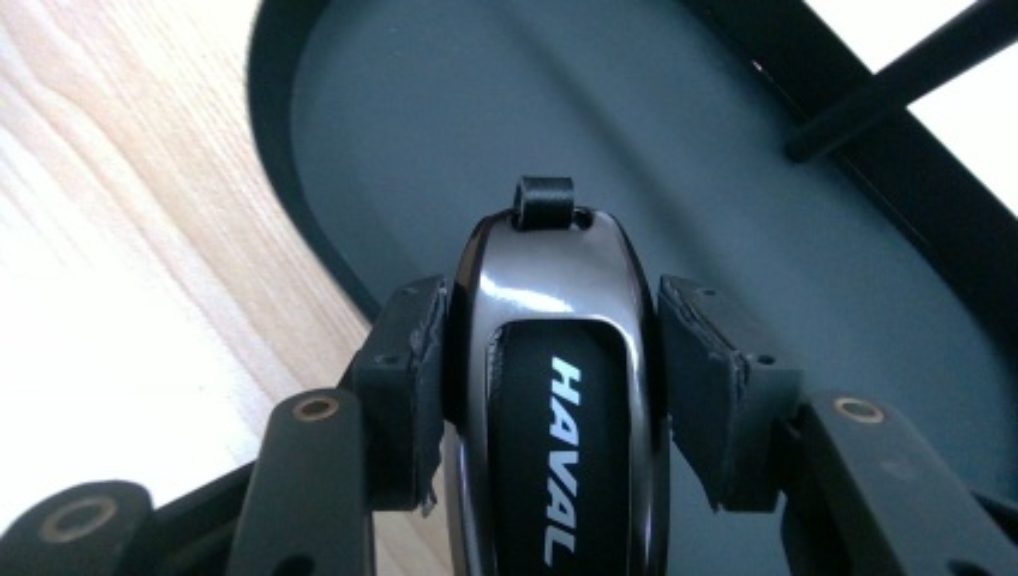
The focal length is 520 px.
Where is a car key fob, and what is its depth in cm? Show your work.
Pixel: (555, 409)
Edge pixels: (447, 376), (654, 376)
Apparent span = 654 − 447 = 207 px
True span ≈ 3.6 cm
Depth = focal length × true span ÷ apparent span = 520 × 3.6 ÷ 207 = 9.0 cm
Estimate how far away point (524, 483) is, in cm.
8.5
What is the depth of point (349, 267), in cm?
17.2
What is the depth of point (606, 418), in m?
0.086
